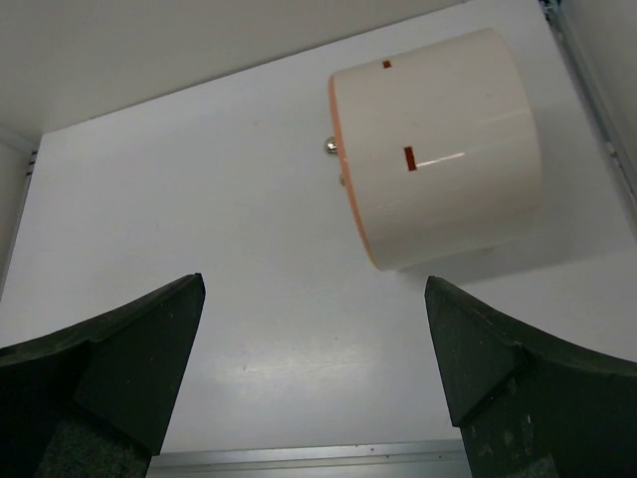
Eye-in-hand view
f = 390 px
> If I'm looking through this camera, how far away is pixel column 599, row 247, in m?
0.493 meters
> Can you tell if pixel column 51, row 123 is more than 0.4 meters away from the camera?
yep
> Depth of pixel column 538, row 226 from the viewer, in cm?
52.4 centimeters
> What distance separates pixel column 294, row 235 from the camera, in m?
0.631 meters
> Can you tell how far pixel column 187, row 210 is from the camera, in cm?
71.5 centimeters
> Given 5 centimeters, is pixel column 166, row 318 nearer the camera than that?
nope
